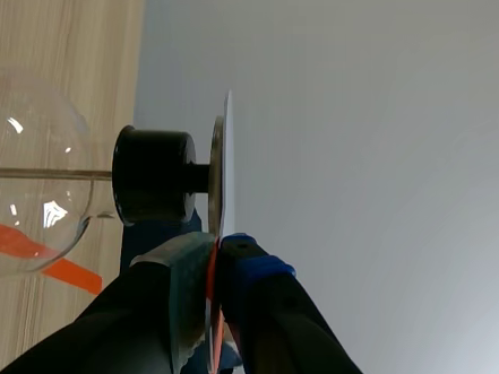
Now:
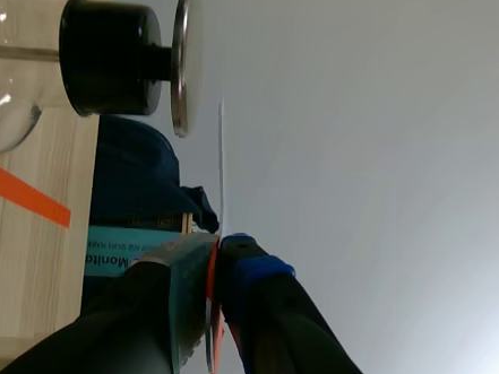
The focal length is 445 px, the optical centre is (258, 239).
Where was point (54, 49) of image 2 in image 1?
[108, 170]
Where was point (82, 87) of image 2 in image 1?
[129, 202]
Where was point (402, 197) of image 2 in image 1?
[419, 245]
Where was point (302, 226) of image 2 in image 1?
[322, 278]
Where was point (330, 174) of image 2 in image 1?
[347, 226]
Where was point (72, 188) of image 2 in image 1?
[103, 258]
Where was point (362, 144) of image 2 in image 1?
[377, 196]
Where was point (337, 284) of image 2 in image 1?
[360, 334]
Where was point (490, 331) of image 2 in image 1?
out of view
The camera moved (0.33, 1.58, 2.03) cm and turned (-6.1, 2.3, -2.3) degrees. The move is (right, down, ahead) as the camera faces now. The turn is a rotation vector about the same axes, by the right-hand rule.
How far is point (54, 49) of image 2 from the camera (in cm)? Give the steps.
Match in image 1: (108, 170)
Lens distortion: small
Corrected for the turn = (108, 170) rotated by (6.1, -2.3, 2.3) degrees = (88, 112)
Disparity in y = 112 − 49 = 63 px
Pixels from centre = 112 − 239 = -127 px
Depth = (focal length × move down − pixels from centre × move ahead) ÷ disparity = (445 × 1.58 − (-127) × 2.03) ÷ 63 = (703.1 − (-257.81)) ÷ 63 = 960.91 ÷ 63 = 15.3 cm
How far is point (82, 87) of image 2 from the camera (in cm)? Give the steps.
Match in image 1: (129, 202)
Lens distortion: small
Corrected for the turn = (129, 202) rotated by (6.1, -2.3, 2.3) degrees = (110, 147)
Disparity in y = 147 − 87 = 60 px
Pixels from centre = 147 − 239 = -92 px
Depth = (focal length × move down − pixels from centre × move ahead) ÷ disparity = (445 × 1.58 − (-92) × 2.03) ÷ 60 = (703.1 − (-186.76)) ÷ 60 = 889.86 ÷ 60 = 14.8 cm
